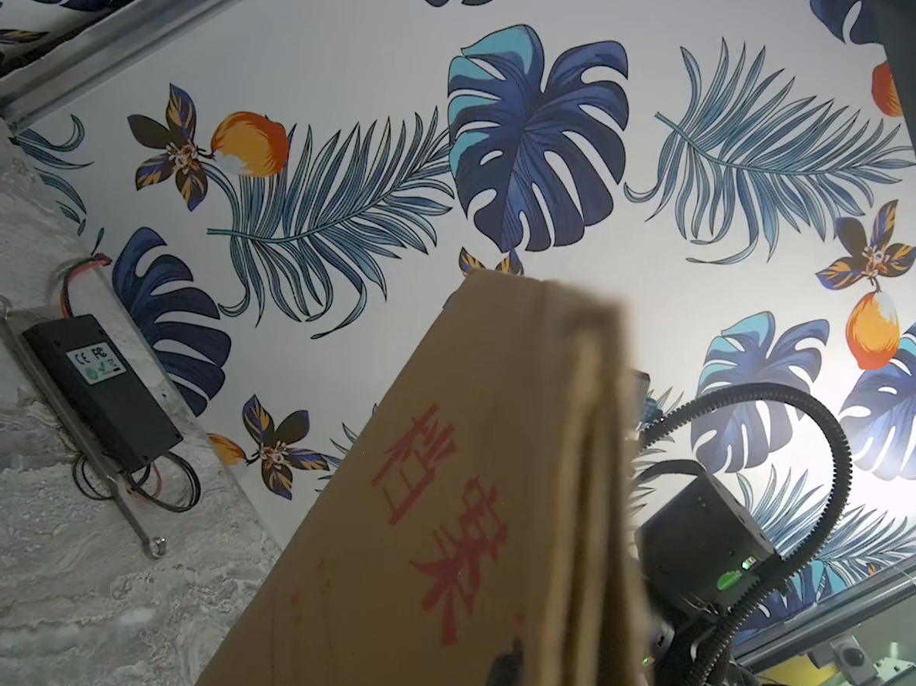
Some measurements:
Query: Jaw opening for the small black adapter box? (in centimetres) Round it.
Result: 6 centimetres
